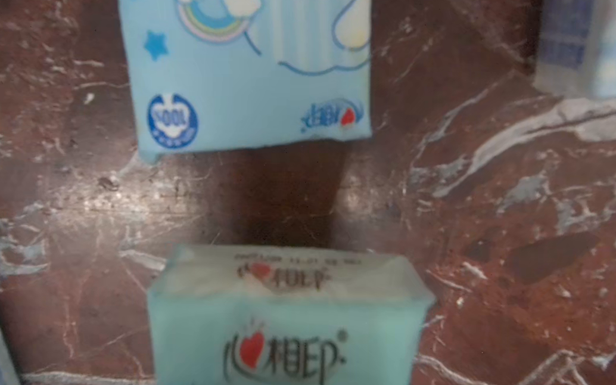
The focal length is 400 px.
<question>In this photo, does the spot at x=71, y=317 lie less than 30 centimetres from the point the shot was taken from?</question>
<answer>Yes.</answer>
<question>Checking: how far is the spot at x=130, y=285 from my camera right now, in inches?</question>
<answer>5.0</answer>
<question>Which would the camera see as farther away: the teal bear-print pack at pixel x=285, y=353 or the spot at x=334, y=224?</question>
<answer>spot at x=334, y=224</answer>
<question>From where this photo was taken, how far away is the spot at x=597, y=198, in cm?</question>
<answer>13.2</answer>
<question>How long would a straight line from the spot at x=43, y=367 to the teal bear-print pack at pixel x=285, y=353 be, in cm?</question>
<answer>11.3</answer>
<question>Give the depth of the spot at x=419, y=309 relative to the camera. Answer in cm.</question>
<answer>7.5</answer>
